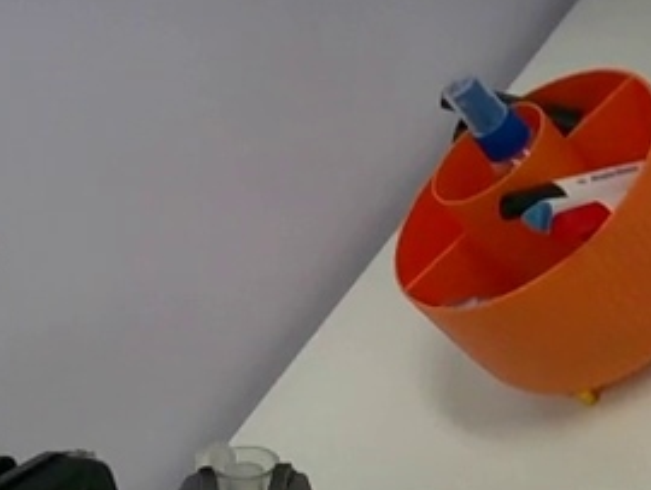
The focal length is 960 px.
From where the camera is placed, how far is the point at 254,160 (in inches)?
27.62

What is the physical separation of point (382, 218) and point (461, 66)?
0.427 feet

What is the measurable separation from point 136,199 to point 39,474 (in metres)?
0.482

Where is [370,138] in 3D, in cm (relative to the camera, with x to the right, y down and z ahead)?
(3.3, -7.8, 73.7)

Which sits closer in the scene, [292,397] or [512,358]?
[512,358]

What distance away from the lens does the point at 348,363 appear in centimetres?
64.8

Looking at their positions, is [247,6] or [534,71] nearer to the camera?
[247,6]

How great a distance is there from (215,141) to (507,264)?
0.953ft

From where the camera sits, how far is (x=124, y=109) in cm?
65.5

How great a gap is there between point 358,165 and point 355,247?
62 millimetres

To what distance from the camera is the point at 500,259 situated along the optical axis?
46.1 cm

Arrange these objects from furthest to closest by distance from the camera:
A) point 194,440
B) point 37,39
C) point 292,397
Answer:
point 194,440 → point 292,397 → point 37,39

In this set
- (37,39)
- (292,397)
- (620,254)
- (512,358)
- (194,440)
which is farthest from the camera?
(194,440)

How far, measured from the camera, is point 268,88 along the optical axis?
2.286ft

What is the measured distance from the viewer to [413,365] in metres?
0.594

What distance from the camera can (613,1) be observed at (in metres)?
0.716

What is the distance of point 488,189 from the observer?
1.413 ft

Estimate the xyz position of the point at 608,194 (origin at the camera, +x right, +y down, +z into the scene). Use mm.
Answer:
(122, -21, 424)

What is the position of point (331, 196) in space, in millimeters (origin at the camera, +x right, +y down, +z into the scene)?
(4, -34, 732)

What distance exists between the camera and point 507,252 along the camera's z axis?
452 mm

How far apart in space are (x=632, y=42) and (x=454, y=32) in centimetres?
14.2

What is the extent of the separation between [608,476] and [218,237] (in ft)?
1.166

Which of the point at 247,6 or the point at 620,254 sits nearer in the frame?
the point at 620,254
